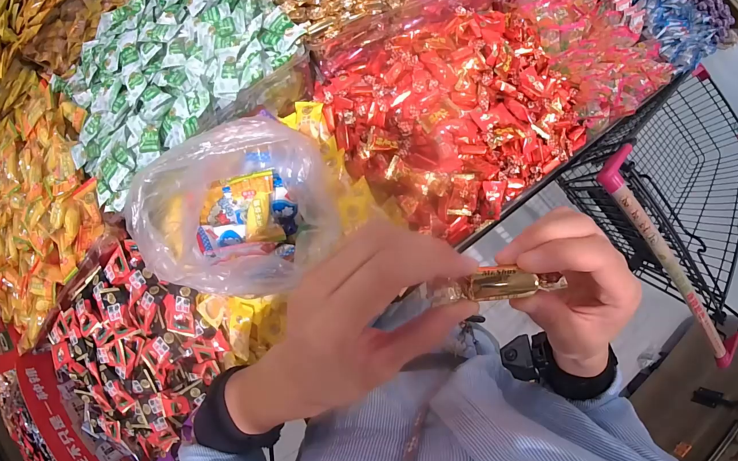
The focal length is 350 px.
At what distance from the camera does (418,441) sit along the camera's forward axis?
238 millimetres

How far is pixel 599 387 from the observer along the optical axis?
0.854 feet

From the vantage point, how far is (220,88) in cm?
30.8

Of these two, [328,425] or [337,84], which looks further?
[337,84]

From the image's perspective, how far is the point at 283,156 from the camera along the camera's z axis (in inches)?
10.67

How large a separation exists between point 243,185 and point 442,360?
287 millimetres

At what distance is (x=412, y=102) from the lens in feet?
1.284

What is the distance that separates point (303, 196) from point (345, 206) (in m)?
0.129

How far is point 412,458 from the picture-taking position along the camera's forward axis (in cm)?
22.0

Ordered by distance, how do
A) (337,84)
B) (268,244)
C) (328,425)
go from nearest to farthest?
(328,425) < (268,244) < (337,84)

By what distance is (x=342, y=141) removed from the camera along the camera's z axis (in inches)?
16.36

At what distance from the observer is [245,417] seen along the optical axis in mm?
209

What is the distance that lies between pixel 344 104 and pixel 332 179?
0.098 metres

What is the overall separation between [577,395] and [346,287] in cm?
27.6

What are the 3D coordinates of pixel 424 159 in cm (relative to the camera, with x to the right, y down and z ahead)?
(6.3, -8.2, 40.0)

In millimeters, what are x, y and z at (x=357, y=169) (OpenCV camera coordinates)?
(-15, -74, 429)

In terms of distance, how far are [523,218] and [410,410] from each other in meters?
1.242

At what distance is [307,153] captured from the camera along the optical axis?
26.6 centimetres

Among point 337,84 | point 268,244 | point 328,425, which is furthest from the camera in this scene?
point 337,84

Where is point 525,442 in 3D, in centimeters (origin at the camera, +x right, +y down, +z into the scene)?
(10.3, 15.0, 19.7)

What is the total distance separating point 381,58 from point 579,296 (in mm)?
343
